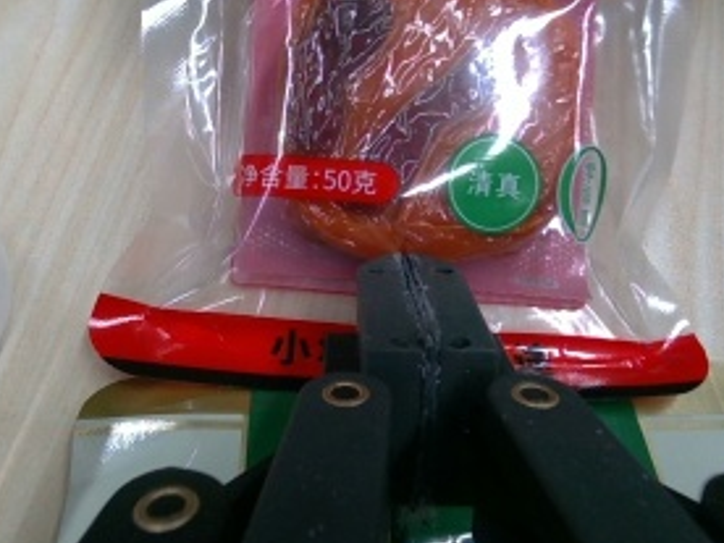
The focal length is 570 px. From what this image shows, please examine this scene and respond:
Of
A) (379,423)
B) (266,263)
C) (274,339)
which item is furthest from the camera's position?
(266,263)

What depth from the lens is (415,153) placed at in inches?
4.06

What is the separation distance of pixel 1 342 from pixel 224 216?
0.160 ft

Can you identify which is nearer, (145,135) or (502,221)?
(502,221)

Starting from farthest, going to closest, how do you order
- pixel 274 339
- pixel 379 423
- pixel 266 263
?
pixel 266 263 → pixel 274 339 → pixel 379 423

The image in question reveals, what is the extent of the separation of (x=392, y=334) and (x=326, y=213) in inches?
1.68

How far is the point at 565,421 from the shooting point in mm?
63

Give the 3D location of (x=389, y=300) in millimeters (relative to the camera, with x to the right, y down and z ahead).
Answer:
(4, 4, 82)

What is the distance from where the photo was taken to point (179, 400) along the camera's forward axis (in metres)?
0.101

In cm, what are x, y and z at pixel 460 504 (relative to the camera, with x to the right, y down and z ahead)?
(1.3, 3.0, 7.5)

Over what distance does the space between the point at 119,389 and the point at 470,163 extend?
0.247 ft

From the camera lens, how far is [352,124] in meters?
0.112

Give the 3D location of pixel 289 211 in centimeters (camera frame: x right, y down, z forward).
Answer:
(-1.4, -1.2, 11.3)

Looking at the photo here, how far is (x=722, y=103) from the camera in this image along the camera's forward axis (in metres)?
0.149

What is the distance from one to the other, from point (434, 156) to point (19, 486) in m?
0.092

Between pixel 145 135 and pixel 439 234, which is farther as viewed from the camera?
pixel 145 135

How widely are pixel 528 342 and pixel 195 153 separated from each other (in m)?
0.083

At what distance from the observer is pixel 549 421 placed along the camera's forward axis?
63mm

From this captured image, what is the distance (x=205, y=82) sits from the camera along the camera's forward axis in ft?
0.436

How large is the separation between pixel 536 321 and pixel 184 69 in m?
0.100

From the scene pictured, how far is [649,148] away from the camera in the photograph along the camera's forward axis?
13.9 centimetres

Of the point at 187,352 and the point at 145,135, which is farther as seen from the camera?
the point at 145,135

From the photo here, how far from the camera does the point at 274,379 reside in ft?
0.299
